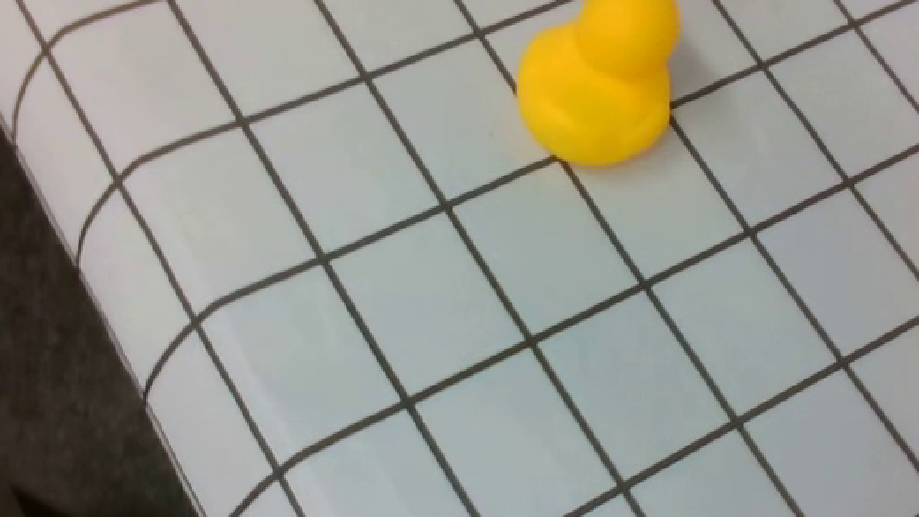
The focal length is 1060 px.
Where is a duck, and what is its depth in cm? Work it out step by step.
Position in the image: (600, 73)
Edges: (521, 58), (668, 74)
Size in the image = √((668 - 521)² + (74 - 58)²) = 148 px
True size ≈ 4.5 cm
Distance from the camera = focal length × true size / size in the image = 1060 × 4.5 / 148 = 32.2 cm
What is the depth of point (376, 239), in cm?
30.4
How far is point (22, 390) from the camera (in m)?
0.739
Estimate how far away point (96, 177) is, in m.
0.311
